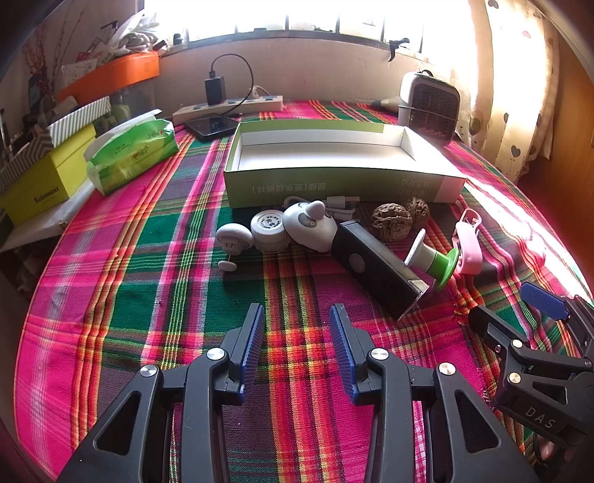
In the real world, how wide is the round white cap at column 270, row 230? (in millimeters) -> Approximately 21 mm.
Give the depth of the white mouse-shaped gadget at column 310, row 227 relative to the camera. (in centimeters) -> Approximately 14.8 cm.
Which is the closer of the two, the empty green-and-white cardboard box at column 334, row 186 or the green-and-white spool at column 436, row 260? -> The green-and-white spool.
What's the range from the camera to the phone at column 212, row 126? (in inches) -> Approximately 13.1 in.
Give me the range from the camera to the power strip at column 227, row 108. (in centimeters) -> Approximately 40.8 cm.
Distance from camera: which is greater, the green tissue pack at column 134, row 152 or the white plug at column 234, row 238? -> The green tissue pack.
